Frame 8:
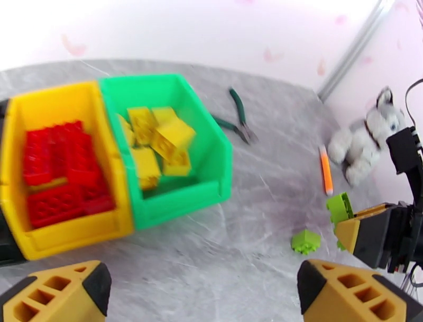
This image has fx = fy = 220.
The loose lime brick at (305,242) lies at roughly 266 mm from the camera.
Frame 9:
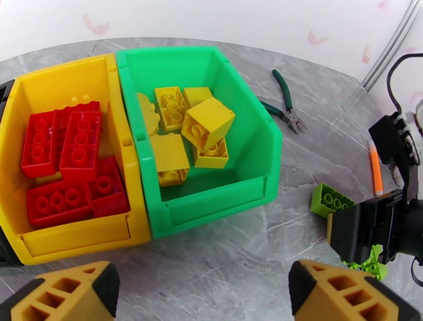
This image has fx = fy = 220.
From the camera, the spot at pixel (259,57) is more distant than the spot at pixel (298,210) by 169 mm.
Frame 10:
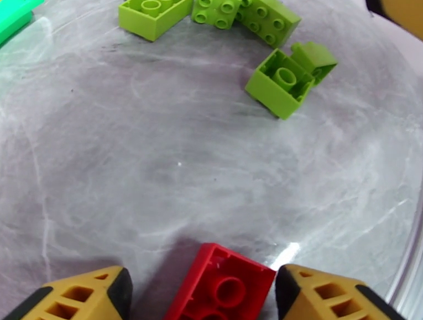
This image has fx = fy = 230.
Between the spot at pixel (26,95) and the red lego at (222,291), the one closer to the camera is the red lego at (222,291).
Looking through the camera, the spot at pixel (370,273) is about 123 mm away.
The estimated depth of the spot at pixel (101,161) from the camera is 105 mm.
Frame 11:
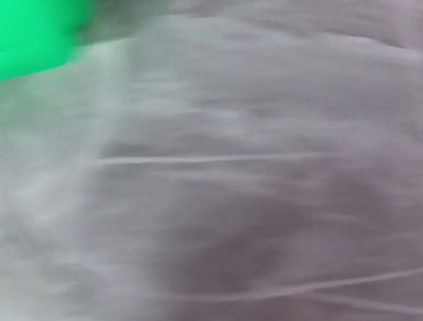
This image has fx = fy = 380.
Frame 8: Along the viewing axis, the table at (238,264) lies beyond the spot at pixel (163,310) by 59 mm.
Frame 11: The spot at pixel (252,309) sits 98 mm from the camera.
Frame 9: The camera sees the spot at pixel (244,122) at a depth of 213 mm.
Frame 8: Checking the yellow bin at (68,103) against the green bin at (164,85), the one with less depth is the yellow bin.
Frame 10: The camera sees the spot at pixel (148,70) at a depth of 129 mm.
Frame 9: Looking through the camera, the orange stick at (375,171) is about 305 mm away.
